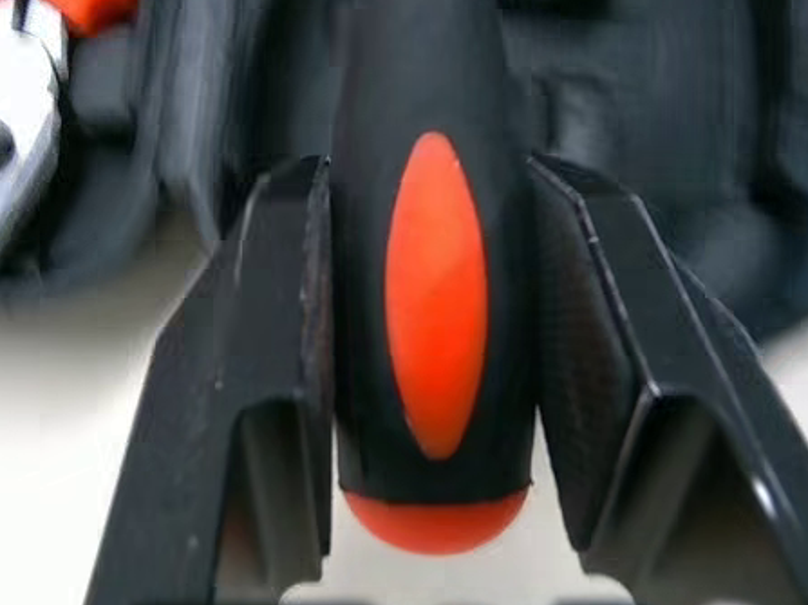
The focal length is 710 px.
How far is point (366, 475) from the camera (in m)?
0.076
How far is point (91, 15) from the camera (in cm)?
15.0
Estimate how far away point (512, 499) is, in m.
0.078
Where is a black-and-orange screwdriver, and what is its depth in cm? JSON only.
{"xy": [432, 302], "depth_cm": 7.3}
